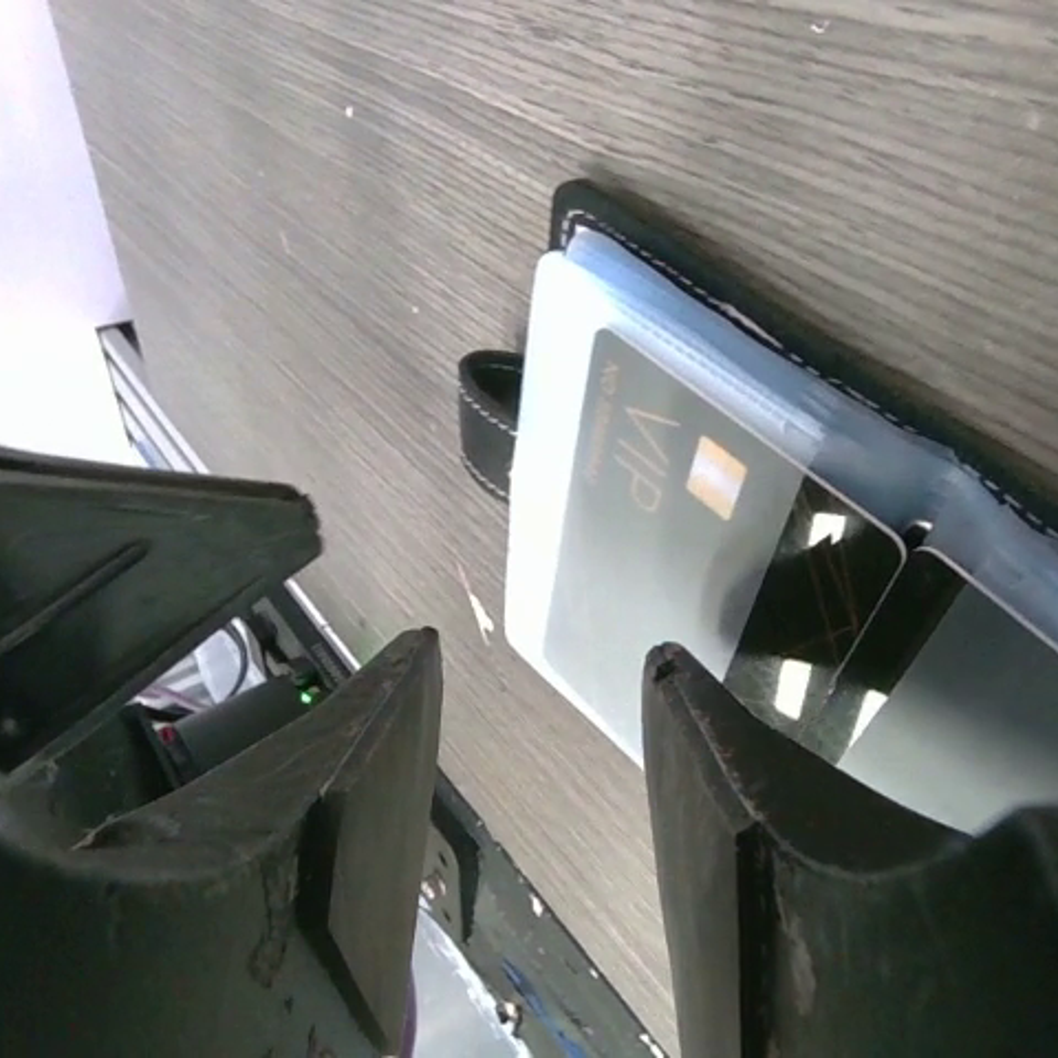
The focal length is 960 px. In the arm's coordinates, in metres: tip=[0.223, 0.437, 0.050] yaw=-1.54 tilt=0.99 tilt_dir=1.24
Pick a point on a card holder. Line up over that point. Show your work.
Card holder: pixel (948, 463)
Where the gripper would land: (641, 609)
Gap right in the image ≈ 0.041 m
Gap up in the image ≈ 0.043 m
Image right, in the arm's axes = (cos(yaw), sin(yaw)) = (cos(-1.54), sin(-1.54)) = (0.031, -1.000)
Image up, in the arm's axes = (-sin(yaw), cos(yaw)) = (1.000, 0.031)
Move = gap right × image right + gap up × image up = 0.041 × (0.031, -1.000) + 0.043 × (1.000, 0.031) = (0.044, -0.040) m
Goal = tip + move = (0.223, 0.437) + (0.044, -0.040) = (0.267, 0.397) m
Distance to move = √(0.044² + (-0.040)²) = 0.059 m
Already lined up (within 0.02 m)? 0.059 ≥ 0.02, so no
